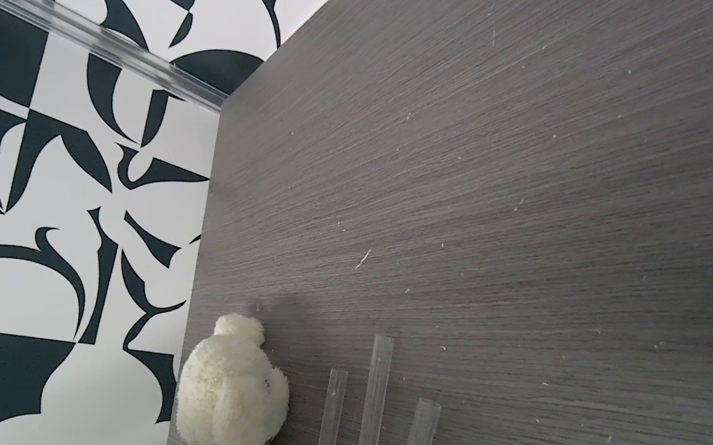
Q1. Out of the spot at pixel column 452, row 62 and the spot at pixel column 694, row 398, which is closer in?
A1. the spot at pixel column 694, row 398

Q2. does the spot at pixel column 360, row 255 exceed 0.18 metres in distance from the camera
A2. yes

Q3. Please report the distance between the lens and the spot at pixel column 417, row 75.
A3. 0.397 metres

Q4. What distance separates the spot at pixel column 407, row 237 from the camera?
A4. 0.348 metres

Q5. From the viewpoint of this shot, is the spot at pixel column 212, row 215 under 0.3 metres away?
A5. no

